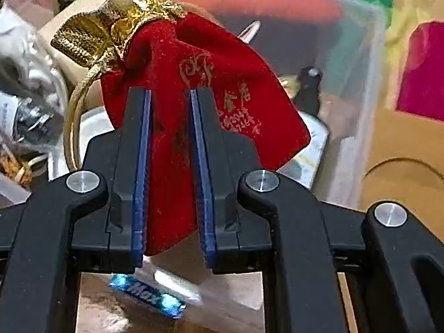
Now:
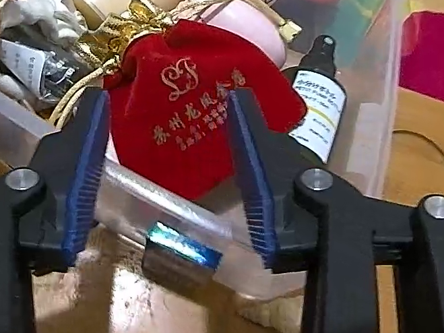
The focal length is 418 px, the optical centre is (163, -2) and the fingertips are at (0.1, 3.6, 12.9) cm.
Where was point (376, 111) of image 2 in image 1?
[358, 148]
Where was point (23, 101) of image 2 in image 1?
[1, 149]
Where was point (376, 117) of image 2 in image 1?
[357, 155]
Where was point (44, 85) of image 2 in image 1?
[17, 130]
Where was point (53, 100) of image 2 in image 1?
[27, 146]
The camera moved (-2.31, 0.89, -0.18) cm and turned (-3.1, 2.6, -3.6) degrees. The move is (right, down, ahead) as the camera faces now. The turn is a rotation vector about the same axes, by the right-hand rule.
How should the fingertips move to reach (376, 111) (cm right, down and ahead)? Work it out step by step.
Same point in image 1: (358, 148)
Lens distortion: too large to triangulate
Estimated depth ≈ 14.2 cm
Right of the camera ≈ 8.2 cm
Down from the camera ≈ 4.4 cm
From the fingertips = (right, down, depth) − fingertips = (8.2, 4.4, 14.2) − (0.1, 3.6, 12.9) = (8.1, 0.8, 1.3) cm
Would the fingertips close on that exact spot? no
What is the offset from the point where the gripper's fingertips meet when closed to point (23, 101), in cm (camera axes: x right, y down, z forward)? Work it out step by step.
Same point in image 1: (1, 149)
Lens distortion: too large to triangulate
Estimated depth ≈ 16.9 cm
Right of the camera ≈ -6.1 cm
Down from the camera ≈ 4.5 cm
From the fingertips = (right, down, depth) − fingertips = (-6.1, 4.5, 16.9) − (0.1, 3.6, 12.9) = (-6.2, 0.9, 4.0) cm
Would the fingertips close on that exact spot? no
